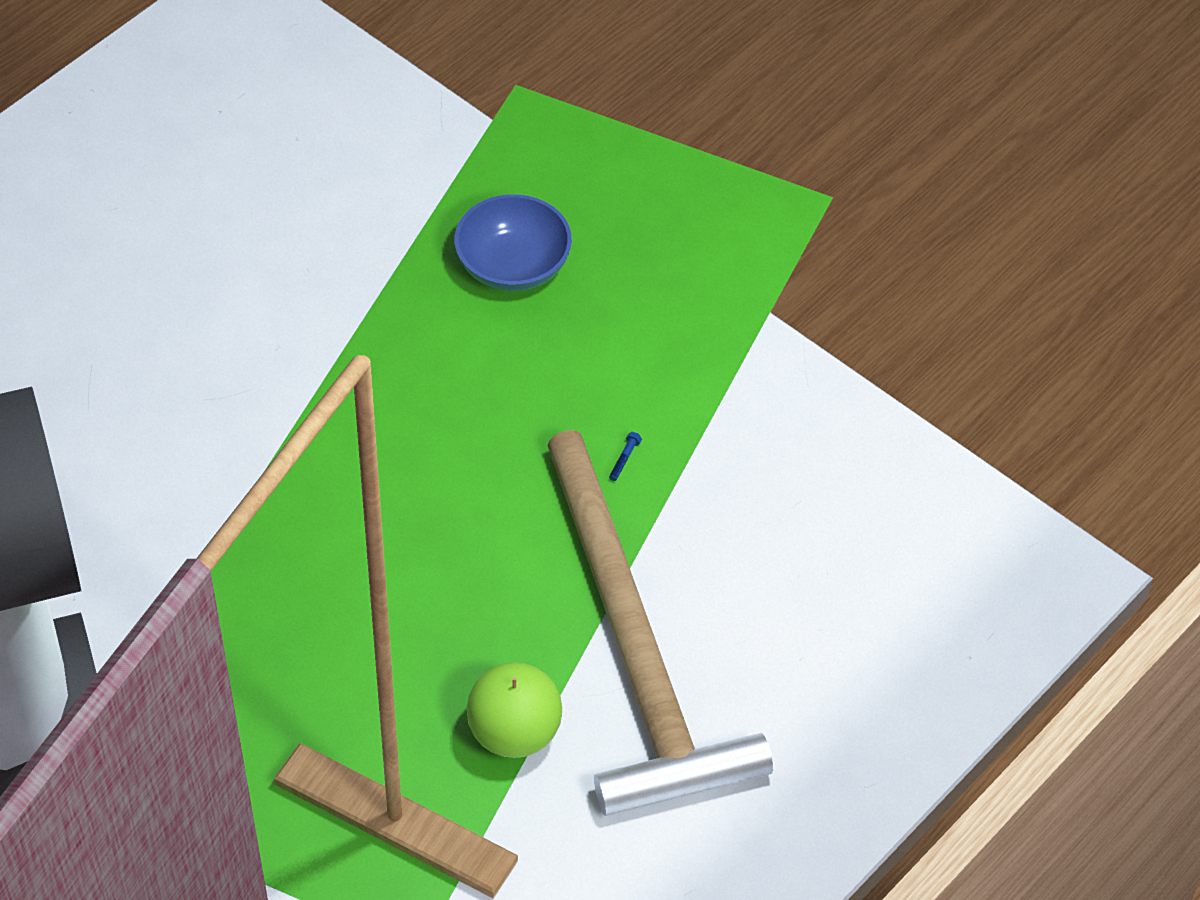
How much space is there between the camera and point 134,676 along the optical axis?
136.0 cm

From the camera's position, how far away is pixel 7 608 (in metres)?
1.497

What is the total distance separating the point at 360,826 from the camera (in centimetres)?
184.3

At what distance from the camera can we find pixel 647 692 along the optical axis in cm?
188.4

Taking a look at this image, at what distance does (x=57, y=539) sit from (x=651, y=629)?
21.58 inches

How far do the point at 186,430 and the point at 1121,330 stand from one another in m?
1.458

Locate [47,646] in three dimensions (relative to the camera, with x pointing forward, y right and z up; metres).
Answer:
(1.631, -0.305, -0.108)

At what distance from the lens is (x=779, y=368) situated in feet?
6.788

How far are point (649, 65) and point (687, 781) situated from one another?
5.589 ft

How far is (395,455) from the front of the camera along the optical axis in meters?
2.018

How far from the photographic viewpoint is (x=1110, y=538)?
3.046 m

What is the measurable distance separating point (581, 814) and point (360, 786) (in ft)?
0.458

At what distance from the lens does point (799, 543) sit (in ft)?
6.504

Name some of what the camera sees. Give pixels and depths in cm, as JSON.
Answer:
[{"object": "bowl", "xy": [513, 242], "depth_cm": 212.5}]

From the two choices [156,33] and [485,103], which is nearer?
[156,33]

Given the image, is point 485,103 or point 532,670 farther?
point 485,103

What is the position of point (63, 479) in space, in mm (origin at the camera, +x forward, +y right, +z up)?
(2001, -363, -20)

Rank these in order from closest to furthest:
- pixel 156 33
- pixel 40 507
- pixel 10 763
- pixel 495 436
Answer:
pixel 40 507, pixel 10 763, pixel 495 436, pixel 156 33
